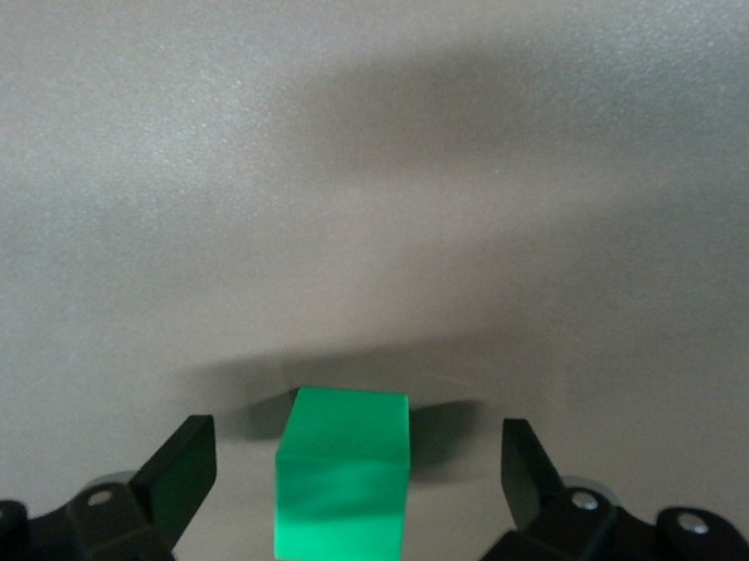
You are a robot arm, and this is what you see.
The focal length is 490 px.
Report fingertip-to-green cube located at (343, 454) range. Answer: 4 cm
